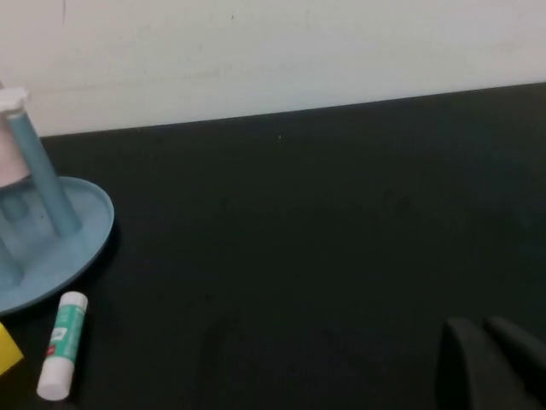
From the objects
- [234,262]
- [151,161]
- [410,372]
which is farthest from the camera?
[151,161]

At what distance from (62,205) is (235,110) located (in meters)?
0.245

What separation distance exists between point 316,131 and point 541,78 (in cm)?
29.3

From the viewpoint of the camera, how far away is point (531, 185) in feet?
1.478

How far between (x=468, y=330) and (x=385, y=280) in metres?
0.280

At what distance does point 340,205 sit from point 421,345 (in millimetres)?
149

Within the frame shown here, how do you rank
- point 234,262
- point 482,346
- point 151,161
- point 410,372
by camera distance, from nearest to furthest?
1. point 482,346
2. point 410,372
3. point 234,262
4. point 151,161

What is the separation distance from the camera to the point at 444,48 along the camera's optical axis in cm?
57.7

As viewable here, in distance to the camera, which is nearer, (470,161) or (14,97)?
(14,97)

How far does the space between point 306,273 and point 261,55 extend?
27.3cm

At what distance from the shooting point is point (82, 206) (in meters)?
0.457

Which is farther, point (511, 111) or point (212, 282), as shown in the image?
point (511, 111)

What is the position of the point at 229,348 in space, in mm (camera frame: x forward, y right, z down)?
(343, -25, 91)

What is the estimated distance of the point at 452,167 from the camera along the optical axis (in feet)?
1.565

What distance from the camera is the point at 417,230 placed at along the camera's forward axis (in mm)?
418

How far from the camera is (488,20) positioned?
0.561 meters

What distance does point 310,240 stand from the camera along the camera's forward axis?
1.365 ft

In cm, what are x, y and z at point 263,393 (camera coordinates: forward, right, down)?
(31.7, -0.2, 11.1)

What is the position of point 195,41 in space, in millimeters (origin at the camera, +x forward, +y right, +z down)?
(533, -73, -175)

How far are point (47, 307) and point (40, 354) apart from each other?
41 millimetres

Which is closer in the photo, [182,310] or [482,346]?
[482,346]

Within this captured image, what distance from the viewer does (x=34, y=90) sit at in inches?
21.17

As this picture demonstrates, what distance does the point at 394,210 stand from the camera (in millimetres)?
437
